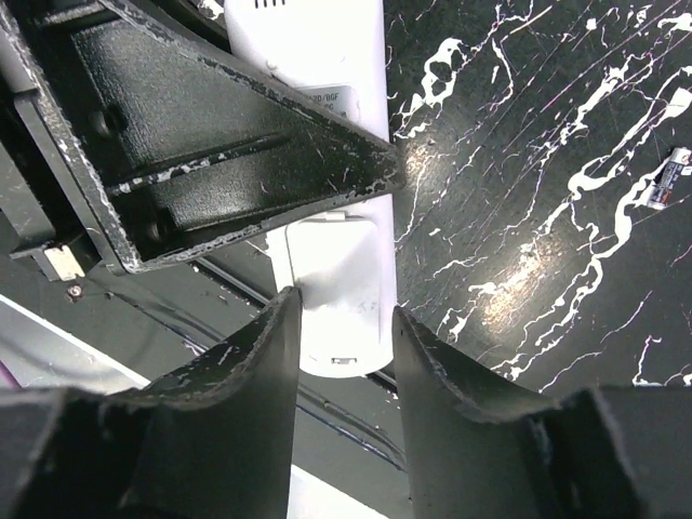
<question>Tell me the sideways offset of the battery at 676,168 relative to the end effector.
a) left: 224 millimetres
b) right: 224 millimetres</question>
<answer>b</answer>
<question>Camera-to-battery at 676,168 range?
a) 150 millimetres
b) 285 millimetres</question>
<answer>b</answer>
